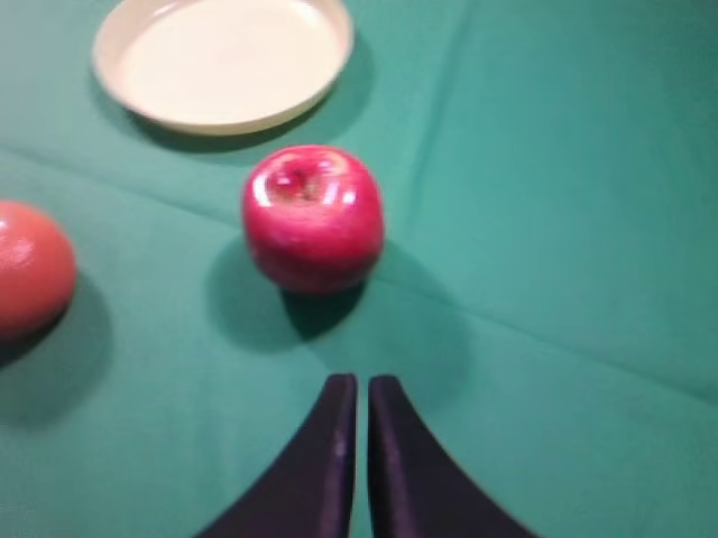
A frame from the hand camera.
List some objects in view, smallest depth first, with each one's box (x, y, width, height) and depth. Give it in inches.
1. red apple: [241, 145, 144, 149], 10.4 in
2. red apple: [0, 201, 76, 140], 11.2 in
3. white plate: [93, 0, 260, 134], 16.7 in

